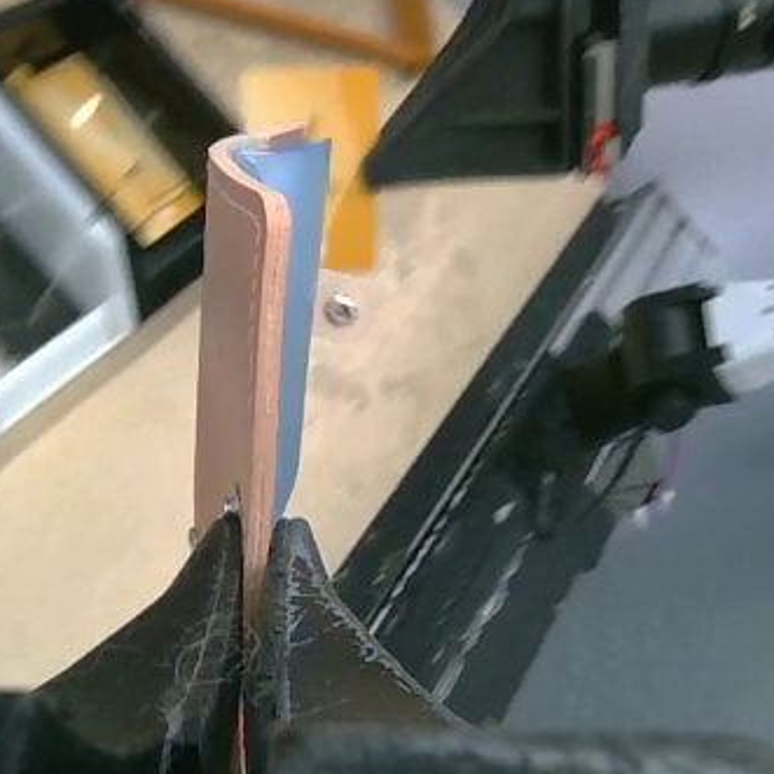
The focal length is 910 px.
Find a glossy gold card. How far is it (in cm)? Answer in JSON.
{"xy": [83, 111], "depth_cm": 57.0}
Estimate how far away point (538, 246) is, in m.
0.794
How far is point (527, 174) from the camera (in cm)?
36.5
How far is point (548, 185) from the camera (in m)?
0.828
